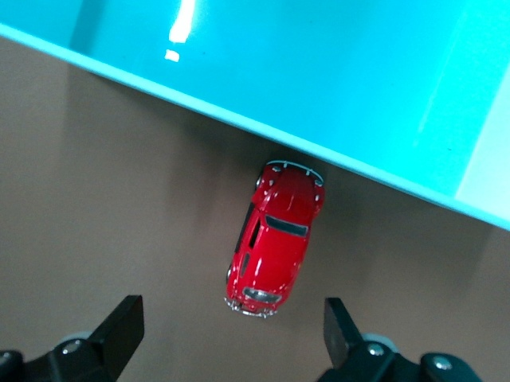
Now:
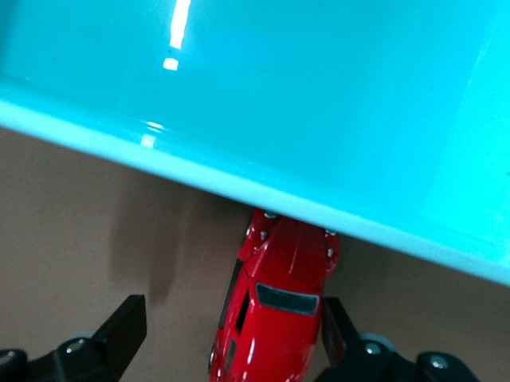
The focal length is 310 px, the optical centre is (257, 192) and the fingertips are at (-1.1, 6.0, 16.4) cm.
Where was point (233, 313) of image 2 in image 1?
[247, 237]
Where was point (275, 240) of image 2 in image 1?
[279, 186]
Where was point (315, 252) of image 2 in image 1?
[307, 197]
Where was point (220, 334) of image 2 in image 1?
[236, 256]
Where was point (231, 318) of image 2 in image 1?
[245, 241]
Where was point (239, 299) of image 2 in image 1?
[251, 228]
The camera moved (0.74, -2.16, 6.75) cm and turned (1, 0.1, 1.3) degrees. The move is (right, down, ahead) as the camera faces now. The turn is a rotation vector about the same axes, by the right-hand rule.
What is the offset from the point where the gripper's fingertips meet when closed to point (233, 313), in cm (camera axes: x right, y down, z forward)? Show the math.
Match in image 1: (247, 237)
Lens distortion: small
Without the rotation = (247, 237) rotated by (-1, -0.1, -1.3) degrees = (248, 243)
Parallax in y = 243 − 313 = -70 px
Pixels from centre = 243 − 192 = 51 px
Depth = (focal length × move down − pixels from centre × move ahead) ÷ parallax = (310 × (-2.16) − 51 × 6.75) ÷ (-70) = (-669.6 − 344.25) ÷ (-70) = -1013.85 ÷ (-70) = 14.5 cm
Right of the camera = (x − centre x) × depth ÷ focal length = (233 − 257) × 14.5 ÷ 310 = -1.1 cm
Down from the camera = (y − centre y) × depth ÷ focal length = (313 − 192) × 14.5 ÷ 310 = 5.7 cm
From the fingertips = (right, down, depth) − fingertips = (-1.1, 5.7, 14.5) − (-1.1, 6.0, 16.4) = (0.0, -0.3, -1.9) cm
Is that point where the fingertips would close? yes
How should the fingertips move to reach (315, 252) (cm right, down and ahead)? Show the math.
Match in image 1: (307, 197)
Lens distortion: small
Without the rotation = (307, 197) rotated by (-1, -0.1, -1.3) degrees = (307, 201)
Parallax in y = 201 − 252 = -51 px
Pixels from centre = 201 − 192 = 9 px
Depth = (focal length × move down − pixels from centre × move ahead) ÷ parallax = (310 × (-2.16) − 9 × 6.75) ÷ (-51) = (-669.6 − 60.75) ÷ (-51) = -730.35 ÷ (-51) = 14.3 cm
Right of the camera = (x − centre x) × depth ÷ focal length = (315 − 257) × 14.3 ÷ 310 = 2.7 cm
Down from the camera = (y − centre y) × depth ÷ focal length = (252 − 192) × 14.3 ÷ 310 = 2.8 cm
From the fingertips = (right, down, depth) − fingertips = (2.7, 2.8, 14.3) − (-1.1, 6.0, 16.4) = (3.8, -3.2, -2.1) cm
Is that point where the fingertips would close? no
